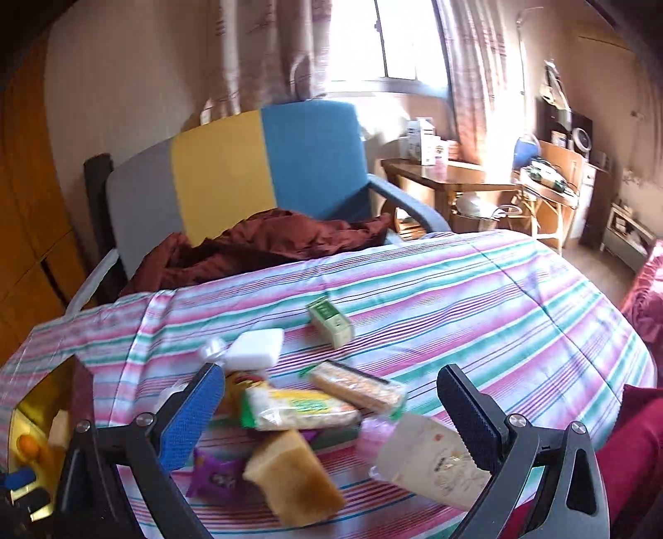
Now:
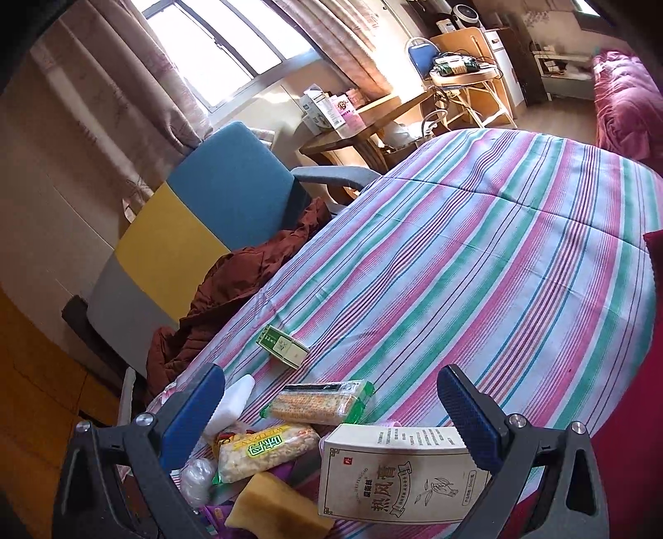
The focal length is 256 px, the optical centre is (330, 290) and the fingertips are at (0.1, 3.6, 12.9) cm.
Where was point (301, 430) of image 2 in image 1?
[343, 405]
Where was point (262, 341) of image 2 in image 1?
[315, 308]
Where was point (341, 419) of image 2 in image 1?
[391, 409]
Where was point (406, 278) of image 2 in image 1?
[456, 326]
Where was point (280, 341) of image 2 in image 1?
[336, 318]
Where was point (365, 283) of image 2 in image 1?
[421, 311]
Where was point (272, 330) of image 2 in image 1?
[328, 304]
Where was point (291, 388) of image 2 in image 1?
[335, 364]
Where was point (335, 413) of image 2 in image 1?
[387, 402]
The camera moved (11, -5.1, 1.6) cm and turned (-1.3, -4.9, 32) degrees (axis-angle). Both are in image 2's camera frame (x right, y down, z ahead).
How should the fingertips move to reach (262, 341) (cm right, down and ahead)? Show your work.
Same point in image 1: (315, 308)
Lens distortion: small
With the camera's turn undone = (315, 308) rotated by (1.3, 4.9, -32) degrees = (346, 302)
Disparity in x = 346 - 262 = 84 px
Pixels from centre = 346 - 330 = 16 px
Depth = (focal length · move right - pixels from centre · move ahead) / disparity = (256 · 11 - 16 · 1.6) / 84 = (2816 - 25.6) / 84 = 2790.4 / 84 = 33.2 cm
Right of the camera ≈ -9.1 cm
Down from the camera ≈ 6.9 cm
Offset = (right, down, depth) - fingertips = (-9.1, 6.9, 33.2) - (0.1, 3.6, 12.9) = (-9.2, 3.3, 20.3) cm
Between the fingers? no
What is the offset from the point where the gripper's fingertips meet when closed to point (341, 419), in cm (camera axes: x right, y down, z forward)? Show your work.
Same point in image 1: (391, 409)
Lens distortion: too large to triangulate
Depth ≈ 18.7 cm
Right of the camera ≈ 0.9 cm
Down from the camera ≈ 10.4 cm
Offset = (right, down, depth) - fingertips = (0.9, 10.4, 18.7) - (0.1, 3.6, 12.9) = (0.8, 6.8, 5.8) cm
Between the fingers? no
